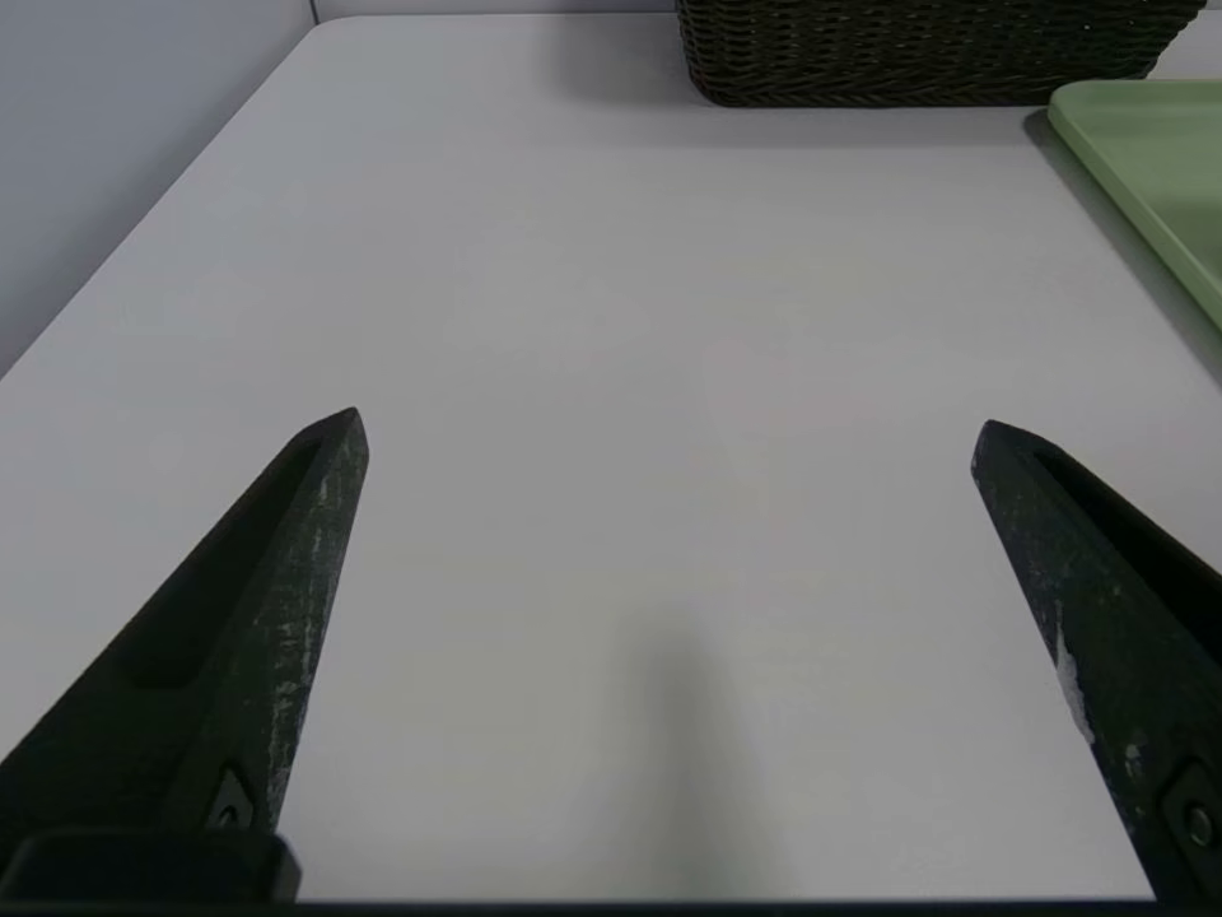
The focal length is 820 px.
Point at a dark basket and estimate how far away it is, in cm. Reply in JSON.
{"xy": [778, 52], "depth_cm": 40.4}
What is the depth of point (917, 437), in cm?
25.3
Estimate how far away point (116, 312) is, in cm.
31.3
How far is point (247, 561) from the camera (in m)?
0.088
